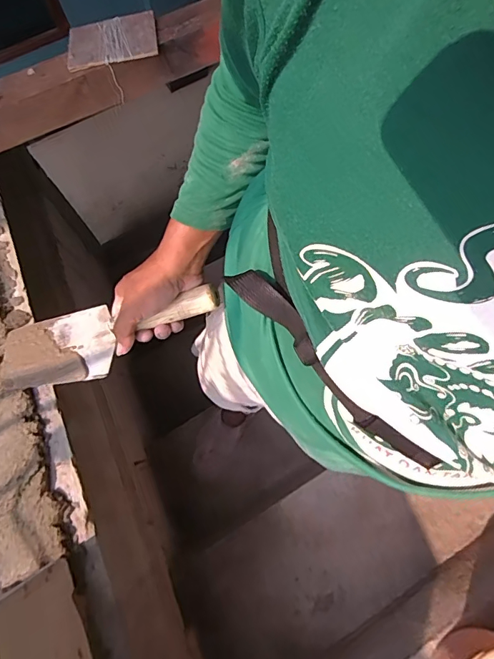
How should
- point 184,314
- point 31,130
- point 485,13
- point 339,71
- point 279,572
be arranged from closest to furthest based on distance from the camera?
1. point 485,13
2. point 339,71
3. point 184,314
4. point 31,130
5. point 279,572

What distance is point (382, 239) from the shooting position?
191mm

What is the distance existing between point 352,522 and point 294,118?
1073 millimetres

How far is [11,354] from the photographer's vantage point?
56.8 centimetres

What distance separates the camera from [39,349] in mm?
571

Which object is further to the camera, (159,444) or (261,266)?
(159,444)

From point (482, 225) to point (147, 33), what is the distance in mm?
837

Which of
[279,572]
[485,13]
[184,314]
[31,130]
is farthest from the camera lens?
[279,572]

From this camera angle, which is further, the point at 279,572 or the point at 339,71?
the point at 279,572

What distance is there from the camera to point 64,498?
0.722 m

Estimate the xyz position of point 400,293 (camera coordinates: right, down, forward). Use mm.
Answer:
(73, -21, 206)

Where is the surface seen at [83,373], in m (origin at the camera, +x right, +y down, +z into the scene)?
(-0.205, 0.043, 0.560)

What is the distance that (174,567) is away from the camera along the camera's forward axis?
42.88 inches

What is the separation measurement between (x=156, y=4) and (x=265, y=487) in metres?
1.198

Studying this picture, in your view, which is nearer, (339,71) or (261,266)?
(339,71)

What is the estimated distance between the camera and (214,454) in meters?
1.300

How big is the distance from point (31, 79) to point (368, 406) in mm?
852

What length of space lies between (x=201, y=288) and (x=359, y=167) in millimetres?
334

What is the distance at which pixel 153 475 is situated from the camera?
4.011ft

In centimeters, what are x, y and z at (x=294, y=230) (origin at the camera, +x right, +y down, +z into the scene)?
(2.7, -5.7, 22.8)

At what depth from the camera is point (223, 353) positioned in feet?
2.005

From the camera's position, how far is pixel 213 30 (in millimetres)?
769

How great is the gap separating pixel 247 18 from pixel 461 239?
0.161m
